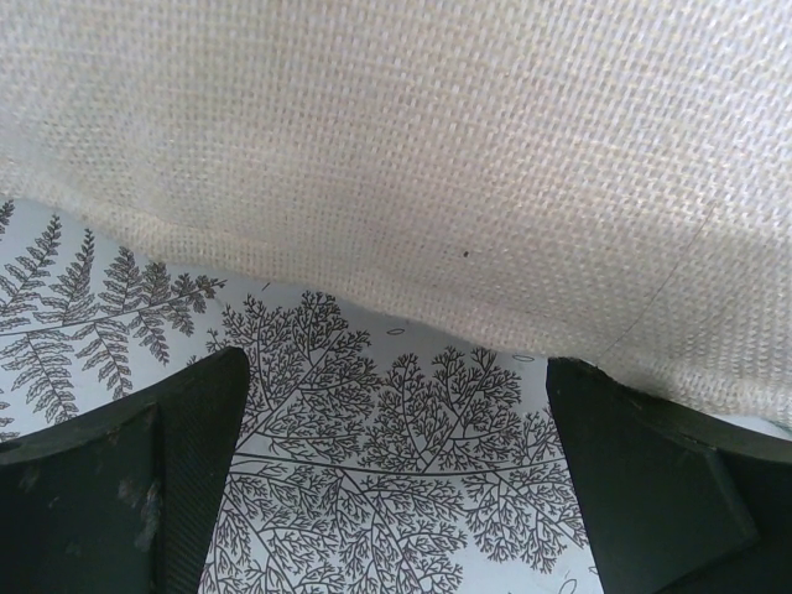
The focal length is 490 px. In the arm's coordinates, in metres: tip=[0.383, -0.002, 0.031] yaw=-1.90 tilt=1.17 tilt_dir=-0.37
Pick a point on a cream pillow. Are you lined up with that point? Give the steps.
Cream pillow: pixel (433, 160)
Where the gripper would land, going straight down: (395, 358)
Gap right in the picture ≈ -0.001 m
Gap up in the picture ≈ 0.015 m
Picture right, in the arm's axes = (cos(yaw), sin(yaw)) = (cos(-1.90), sin(-1.90)) = (-0.323, -0.946)
Picture up, in the arm's axes = (-sin(yaw), cos(yaw)) = (0.946, -0.323)
Move = gap right × picture right + gap up × picture up = -0.001 × (-0.323, -0.946) + 0.015 × (0.946, -0.323) = (0.015, -0.004) m
New position = tip + move = (0.383, -0.002) + (0.015, -0.004) = (0.398, -0.006) m
Length of the move = √(0.015² + (-0.004)²) = 0.016 m
Lined up (within 0.02 m)? 0.016 < 0.02, so yes
